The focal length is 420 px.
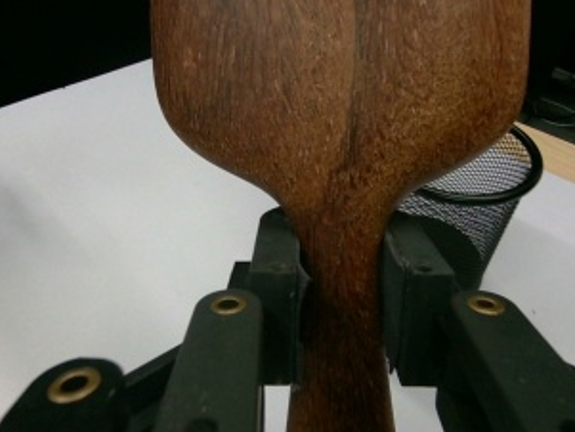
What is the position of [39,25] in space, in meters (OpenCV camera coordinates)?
(-0.471, -0.361, 0.795)

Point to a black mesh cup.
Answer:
(478,203)

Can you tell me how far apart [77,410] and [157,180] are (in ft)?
1.056

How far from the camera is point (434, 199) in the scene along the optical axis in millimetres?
195

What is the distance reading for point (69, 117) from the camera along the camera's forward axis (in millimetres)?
433

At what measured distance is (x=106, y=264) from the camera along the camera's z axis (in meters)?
0.293

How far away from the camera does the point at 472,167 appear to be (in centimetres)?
25.7

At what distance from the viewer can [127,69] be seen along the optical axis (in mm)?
509

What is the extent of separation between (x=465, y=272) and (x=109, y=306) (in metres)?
0.220

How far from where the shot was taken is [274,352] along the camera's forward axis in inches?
2.87

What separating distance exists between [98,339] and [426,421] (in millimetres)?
193

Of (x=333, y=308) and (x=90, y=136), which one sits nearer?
(x=333, y=308)

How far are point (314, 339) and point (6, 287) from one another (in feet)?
0.911

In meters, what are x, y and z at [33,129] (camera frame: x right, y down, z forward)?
(-0.253, -0.087, 0.418)

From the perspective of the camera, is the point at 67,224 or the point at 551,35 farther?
the point at 551,35

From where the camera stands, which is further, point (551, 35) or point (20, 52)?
point (551, 35)

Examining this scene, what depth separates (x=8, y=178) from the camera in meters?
0.364

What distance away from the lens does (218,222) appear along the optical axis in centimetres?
32.0
